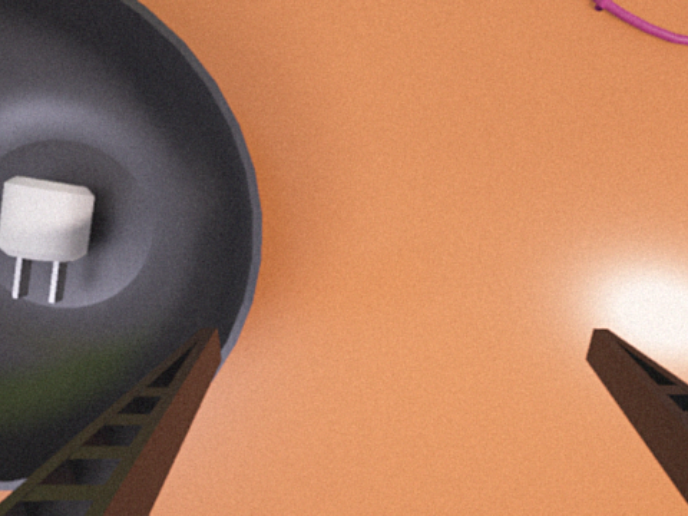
Q: From this vantage point, how far off is the plug at pixel (x=43, y=228) (mm)? Leave out the unit.
A: 165
Q: Give the depth of the bowl at pixel (x=146, y=232) relative to the camera. (in mm) Leave out the unit.
A: 190
Q: Depth to the spot at pixel (x=75, y=367), please. (in mm) Leave out the unit.
A: 186
Q: Checking: how far is the bowl at pixel (x=146, y=232) from the plug at pixel (x=43, y=228) (mm)? Leave out the unit.
A: 35
Q: What's the range from the camera to the spot at pixel (x=389, y=55) (mm)? Leave out the unit.
A: 193
Q: What's the depth of the spot at pixel (x=559, y=361) in this frame (mm)? Leave out the unit.
A: 210
